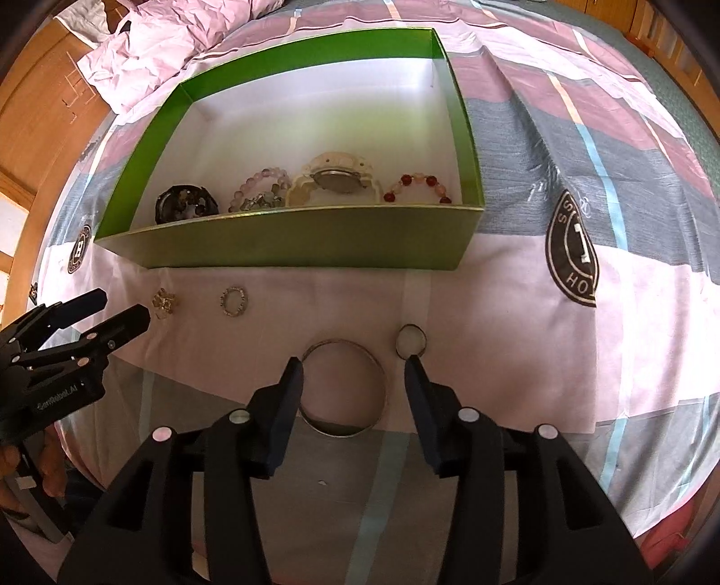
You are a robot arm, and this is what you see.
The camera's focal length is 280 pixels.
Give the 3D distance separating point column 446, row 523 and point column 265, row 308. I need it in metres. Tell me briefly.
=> Straight line: 0.190 m.
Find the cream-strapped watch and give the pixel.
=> column 335, row 180
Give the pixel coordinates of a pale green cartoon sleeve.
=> No pale green cartoon sleeve in view, so I can't say.
